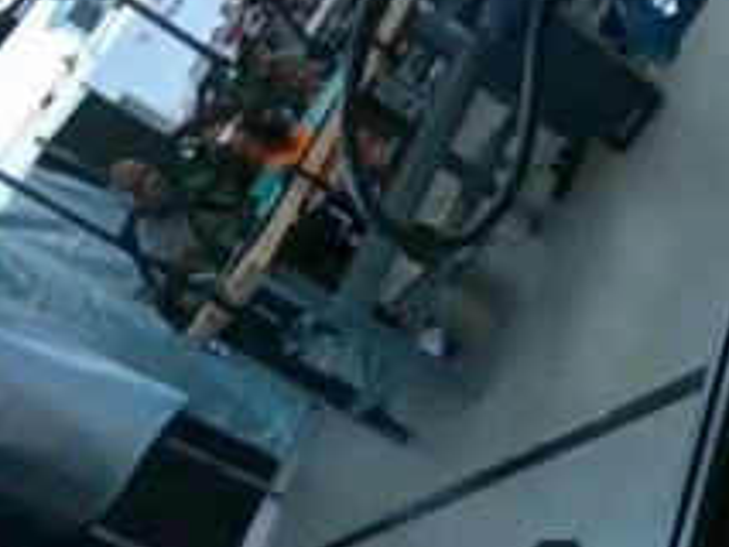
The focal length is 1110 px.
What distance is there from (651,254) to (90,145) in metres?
1.73

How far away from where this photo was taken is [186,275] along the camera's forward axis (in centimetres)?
341.2

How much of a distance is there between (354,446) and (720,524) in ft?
13.36

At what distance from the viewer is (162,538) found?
3.50m

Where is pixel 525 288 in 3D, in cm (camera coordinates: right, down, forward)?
(56.8, 5.4, 386.0)

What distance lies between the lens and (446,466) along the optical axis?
3.58 metres

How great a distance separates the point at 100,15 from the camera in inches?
151.16

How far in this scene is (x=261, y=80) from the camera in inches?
140.79

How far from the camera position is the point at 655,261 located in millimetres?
2993

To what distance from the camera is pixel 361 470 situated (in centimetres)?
419.1

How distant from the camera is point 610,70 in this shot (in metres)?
3.62

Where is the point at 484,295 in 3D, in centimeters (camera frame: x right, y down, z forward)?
(45.3, 8.4, 411.9)

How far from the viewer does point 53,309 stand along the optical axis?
11.682ft

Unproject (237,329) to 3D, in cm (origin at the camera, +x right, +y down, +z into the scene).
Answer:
(-36.0, 17.7, 345.5)

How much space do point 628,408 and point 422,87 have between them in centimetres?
135.9
